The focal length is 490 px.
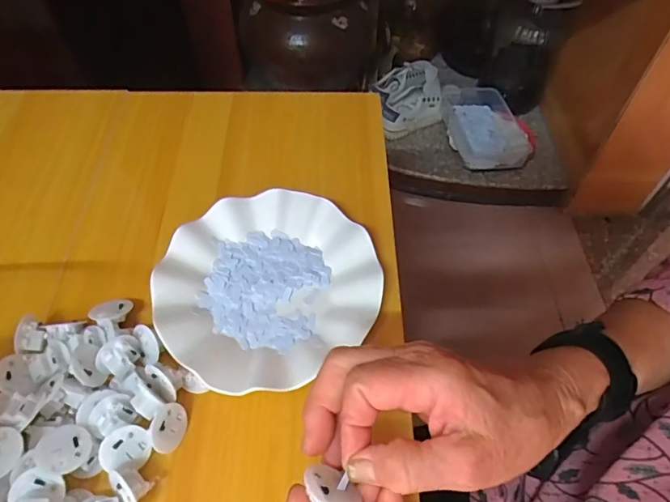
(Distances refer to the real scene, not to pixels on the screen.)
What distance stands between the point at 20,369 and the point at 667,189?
120.5 centimetres

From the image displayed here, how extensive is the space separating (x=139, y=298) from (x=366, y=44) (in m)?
0.981

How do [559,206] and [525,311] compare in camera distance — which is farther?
[559,206]

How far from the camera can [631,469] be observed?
0.955 ft

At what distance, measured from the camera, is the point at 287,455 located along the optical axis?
34.8cm

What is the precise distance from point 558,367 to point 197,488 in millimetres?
249

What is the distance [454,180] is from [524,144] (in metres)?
0.170

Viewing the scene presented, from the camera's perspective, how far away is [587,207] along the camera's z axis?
43.38 inches

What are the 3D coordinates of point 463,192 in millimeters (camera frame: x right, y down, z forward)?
(301, -138, 1147)

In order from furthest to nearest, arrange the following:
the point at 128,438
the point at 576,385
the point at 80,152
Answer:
the point at 80,152 > the point at 128,438 > the point at 576,385

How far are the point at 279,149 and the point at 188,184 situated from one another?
0.334ft

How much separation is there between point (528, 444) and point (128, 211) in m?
0.404

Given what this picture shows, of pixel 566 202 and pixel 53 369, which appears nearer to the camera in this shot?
pixel 53 369

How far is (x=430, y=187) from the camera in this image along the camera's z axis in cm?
116.2

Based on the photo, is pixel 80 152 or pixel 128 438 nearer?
pixel 128 438

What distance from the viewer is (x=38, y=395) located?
0.343m

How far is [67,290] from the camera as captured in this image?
421 millimetres

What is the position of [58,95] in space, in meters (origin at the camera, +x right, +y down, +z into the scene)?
(-0.326, -0.183, 0.577)

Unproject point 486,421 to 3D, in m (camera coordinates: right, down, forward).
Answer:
(0.074, 0.083, 0.238)

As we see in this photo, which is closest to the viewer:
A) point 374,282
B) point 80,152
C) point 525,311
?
point 374,282

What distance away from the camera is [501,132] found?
1167 mm

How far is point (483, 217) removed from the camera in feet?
3.744

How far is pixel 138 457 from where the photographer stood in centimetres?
33.6
